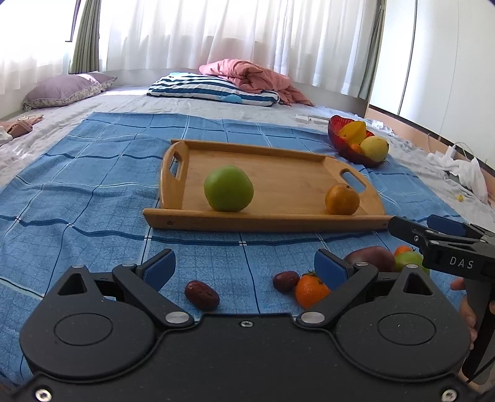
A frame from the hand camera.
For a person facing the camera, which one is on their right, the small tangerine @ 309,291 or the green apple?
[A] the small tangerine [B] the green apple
B
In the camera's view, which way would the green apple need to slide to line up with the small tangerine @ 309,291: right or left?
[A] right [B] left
A
